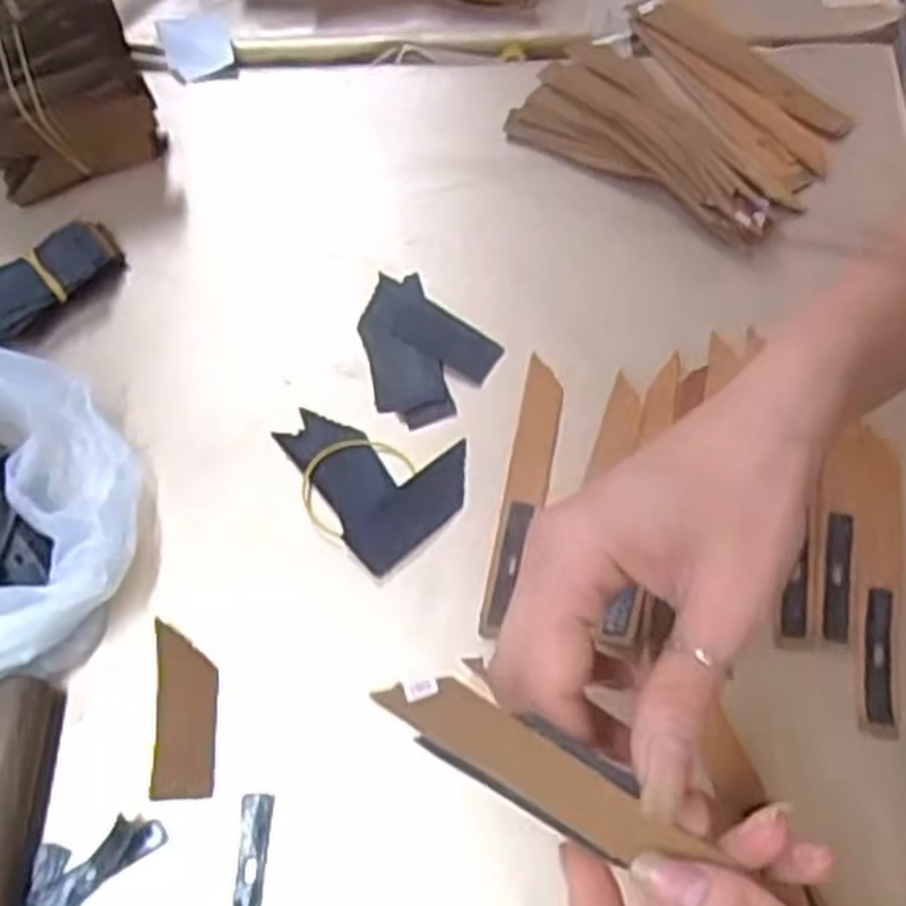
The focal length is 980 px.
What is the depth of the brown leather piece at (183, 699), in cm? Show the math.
Endpoints: (171, 625), (166, 802)
Actual span ≈ 6.7 cm
Apparent span = √((171 - 166)² + (802 - 625)²) = 177 px
Distance from the camera = focal length · actual span / apparent span = 980 · 6.7 / 177 = 37.1 cm
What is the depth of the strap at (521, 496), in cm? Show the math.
Endpoints: (548, 366), (496, 638)
Actual span ≈ 11.6 cm
Apparent span = √((548 - 496)² + (638 - 366)²) = 277 px
Distance from the camera = focal length · actual span / apparent span = 980 · 11.6 / 277 = 41.0 cm
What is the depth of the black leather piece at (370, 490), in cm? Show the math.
Endpoints: (301, 409), (423, 546)
Actual span ≈ 7.7 cm
Apparent span = √((423 - 301)² + (546 - 409)²) = 183 px
Distance from the camera = focal length · actual span / apparent span = 980 · 7.7 / 183 = 41.2 cm
